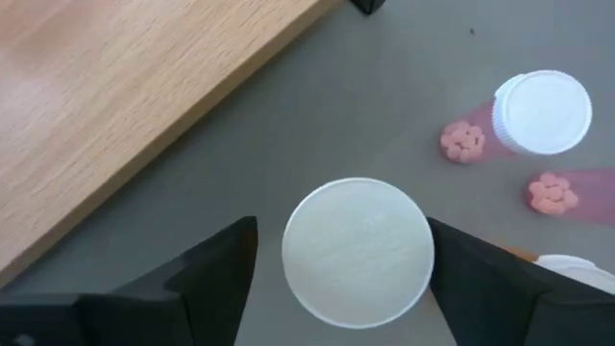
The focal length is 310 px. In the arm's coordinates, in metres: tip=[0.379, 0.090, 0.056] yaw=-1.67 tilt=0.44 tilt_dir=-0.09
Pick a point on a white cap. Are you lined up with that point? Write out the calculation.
White cap: at (357, 252)
Spot straight below the gripper: (339, 230)
Error right in the image: about 0.003 m
Error up in the image: about -0.005 m
Image right, in the arm's axes = (cos(yaw), sin(yaw)) = (cos(-1.67), sin(-1.67)) = (-0.099, -0.995)
Image up, in the arm's axes = (-sin(yaw), cos(yaw)) = (0.995, -0.099)
Move = error right * image right + error up * image up = 0.003 * (-0.099, -0.995) + (-0.005) * (0.995, -0.099) = (-0.005, -0.002) m
New position = tip + move = (0.379, 0.090) + (-0.005, -0.002) = (0.374, 0.088) m
Length of the move = sqrt((-0.005)^2 + (-0.002)^2) = 0.005 m
Lined up (within 0.02 m)? 0.005 < 0.02, so yes
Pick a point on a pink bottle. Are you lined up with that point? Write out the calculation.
Pink bottle: at (540, 111)
Spot straight below the gripper: (339, 230)
Error right in the image: about 0.063 m
Error up in the image: about 0.038 m
Image right, in the arm's axes = (cos(yaw), sin(yaw)) = (cos(-1.67), sin(-1.67)) = (-0.099, -0.995)
Image up, in the arm's axes = (-sin(yaw), cos(yaw)) = (0.995, -0.099)
Move = error right * image right + error up * image up = 0.063 * (-0.099, -0.995) + 0.038 * (0.995, -0.099) = (0.032, -0.066) m
New position = tip + move = (0.379, 0.090) + (0.032, -0.066) = (0.411, 0.024) m
Length of the move = sqrt(0.032^2 + (-0.066)^2) = 0.073 m
Lined up (within 0.02 m)? 0.073 >= 0.02, so no
